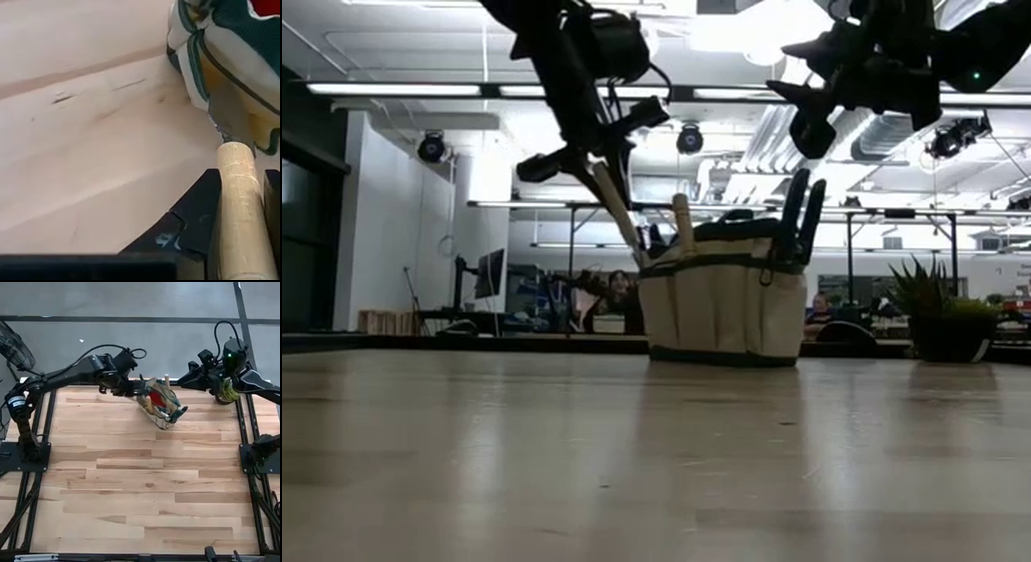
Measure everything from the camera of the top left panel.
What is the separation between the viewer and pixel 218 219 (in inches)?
3.13

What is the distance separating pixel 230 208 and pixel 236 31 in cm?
8.8

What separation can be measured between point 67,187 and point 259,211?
0.644 ft

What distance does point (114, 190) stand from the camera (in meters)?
0.270

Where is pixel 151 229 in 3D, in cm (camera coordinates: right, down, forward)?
(0.3, 1.8, 6.8)

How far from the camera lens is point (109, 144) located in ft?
0.871

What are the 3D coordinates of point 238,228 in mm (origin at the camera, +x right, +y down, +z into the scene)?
(25, 23, 83)

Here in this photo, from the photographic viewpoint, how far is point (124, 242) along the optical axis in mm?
276

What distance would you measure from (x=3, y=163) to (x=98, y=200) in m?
0.071

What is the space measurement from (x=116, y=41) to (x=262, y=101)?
0.438ft

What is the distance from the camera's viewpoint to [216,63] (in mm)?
169

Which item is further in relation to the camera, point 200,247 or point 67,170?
point 67,170

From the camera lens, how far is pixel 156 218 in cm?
27.8

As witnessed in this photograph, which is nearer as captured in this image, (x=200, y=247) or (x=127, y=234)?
(x=200, y=247)

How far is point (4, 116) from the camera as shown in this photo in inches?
9.96

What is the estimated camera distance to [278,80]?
149 millimetres

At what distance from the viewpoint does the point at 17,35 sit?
24.8 cm

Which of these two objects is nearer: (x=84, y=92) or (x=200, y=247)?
(x=200, y=247)

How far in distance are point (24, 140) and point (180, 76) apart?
125 millimetres

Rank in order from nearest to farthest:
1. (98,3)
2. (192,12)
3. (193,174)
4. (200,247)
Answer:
(200,247), (192,12), (98,3), (193,174)

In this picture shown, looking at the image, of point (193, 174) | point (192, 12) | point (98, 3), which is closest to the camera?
point (192, 12)

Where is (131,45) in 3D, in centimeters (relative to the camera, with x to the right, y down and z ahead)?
(-0.6, -7.3, 25.9)

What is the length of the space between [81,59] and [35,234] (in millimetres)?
133
